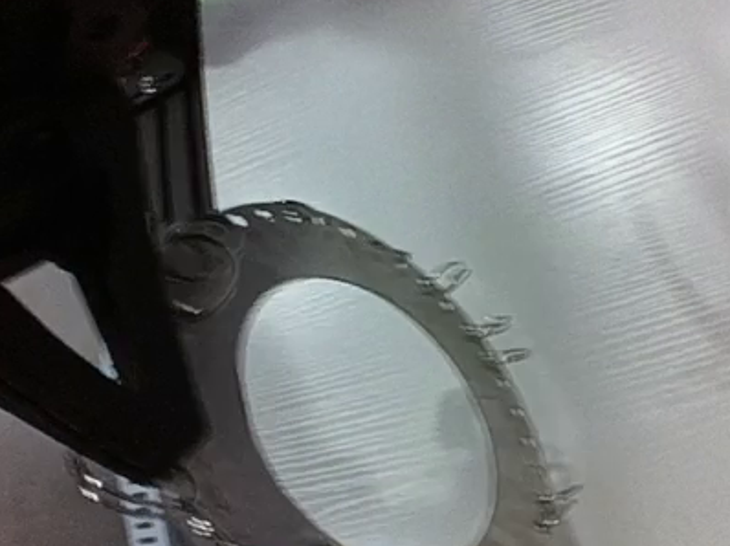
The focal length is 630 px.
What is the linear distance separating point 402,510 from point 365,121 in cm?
23.8

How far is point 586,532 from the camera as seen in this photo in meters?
0.287

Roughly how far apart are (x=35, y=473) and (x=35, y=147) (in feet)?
1.503

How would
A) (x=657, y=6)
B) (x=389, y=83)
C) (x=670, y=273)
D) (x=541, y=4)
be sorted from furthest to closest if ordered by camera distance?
(x=389, y=83) > (x=541, y=4) > (x=657, y=6) > (x=670, y=273)

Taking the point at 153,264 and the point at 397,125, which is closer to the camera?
the point at 153,264

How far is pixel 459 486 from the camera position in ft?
1.058

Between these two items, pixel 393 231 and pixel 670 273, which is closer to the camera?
pixel 670 273

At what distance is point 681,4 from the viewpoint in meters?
0.317

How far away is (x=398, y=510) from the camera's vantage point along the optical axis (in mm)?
334

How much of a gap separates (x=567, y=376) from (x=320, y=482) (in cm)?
15.7

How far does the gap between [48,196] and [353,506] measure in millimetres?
278

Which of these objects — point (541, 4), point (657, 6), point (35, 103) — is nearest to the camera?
point (35, 103)

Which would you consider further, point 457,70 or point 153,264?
point 457,70

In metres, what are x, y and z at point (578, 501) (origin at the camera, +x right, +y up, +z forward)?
(0.107, -0.117, 0.292)

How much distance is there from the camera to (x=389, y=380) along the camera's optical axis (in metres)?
0.353

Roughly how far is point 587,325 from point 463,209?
97 mm

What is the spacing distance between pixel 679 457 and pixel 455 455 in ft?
0.390

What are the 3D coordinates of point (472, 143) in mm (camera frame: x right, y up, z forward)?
(62, 76, 359)

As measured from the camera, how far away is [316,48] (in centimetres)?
42.6

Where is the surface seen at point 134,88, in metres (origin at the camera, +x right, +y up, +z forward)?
(-0.201, 0.158, 0.505)

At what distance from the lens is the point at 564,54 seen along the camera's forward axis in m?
0.344

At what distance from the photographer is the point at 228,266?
0.483 feet

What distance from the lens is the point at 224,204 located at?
0.431 metres
